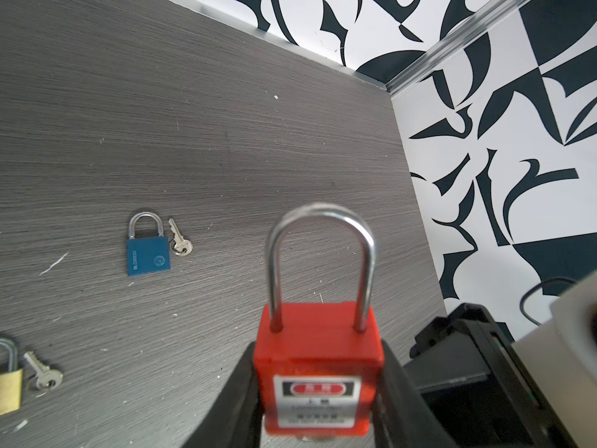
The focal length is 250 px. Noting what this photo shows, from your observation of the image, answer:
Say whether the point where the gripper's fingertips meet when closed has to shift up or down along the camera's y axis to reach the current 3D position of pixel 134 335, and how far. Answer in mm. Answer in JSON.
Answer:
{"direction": "down", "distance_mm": 57}

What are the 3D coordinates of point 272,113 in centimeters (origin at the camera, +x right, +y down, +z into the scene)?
(-4.3, -17.9, 42.9)

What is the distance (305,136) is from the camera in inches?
18.22

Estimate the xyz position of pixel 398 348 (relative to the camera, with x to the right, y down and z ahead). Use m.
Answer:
(0.196, 0.224, 0.481)

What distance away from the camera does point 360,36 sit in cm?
54.4

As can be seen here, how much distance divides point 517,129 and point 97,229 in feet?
2.47

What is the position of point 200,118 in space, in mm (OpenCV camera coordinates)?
(-134, -137, 354)

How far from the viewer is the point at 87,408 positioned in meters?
0.24

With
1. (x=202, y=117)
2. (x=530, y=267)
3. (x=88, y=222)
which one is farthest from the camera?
(x=530, y=267)

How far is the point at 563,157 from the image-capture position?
0.46 m

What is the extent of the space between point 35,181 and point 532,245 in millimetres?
799

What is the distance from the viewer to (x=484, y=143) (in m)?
0.56

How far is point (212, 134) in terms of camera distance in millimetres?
358

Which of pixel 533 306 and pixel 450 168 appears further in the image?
pixel 450 168

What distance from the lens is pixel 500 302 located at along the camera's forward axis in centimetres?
56.7

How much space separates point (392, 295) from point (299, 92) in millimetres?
422

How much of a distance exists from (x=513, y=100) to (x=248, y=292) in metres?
0.66

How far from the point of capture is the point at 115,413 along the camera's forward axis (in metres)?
0.25

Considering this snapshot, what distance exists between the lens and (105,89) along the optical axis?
0.30 meters

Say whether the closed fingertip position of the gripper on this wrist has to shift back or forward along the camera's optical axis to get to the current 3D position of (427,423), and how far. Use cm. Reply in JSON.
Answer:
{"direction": "back", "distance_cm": 3.7}

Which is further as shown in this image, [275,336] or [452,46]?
[452,46]

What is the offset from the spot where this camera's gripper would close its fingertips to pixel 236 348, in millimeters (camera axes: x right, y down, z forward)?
(-81, 95, 222)

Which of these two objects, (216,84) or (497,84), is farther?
(497,84)

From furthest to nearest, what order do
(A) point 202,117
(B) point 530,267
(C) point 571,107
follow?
(B) point 530,267 → (C) point 571,107 → (A) point 202,117

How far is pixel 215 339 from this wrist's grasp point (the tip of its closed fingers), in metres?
0.25

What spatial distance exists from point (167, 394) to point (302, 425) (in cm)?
24.8

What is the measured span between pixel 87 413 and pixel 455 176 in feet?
2.49
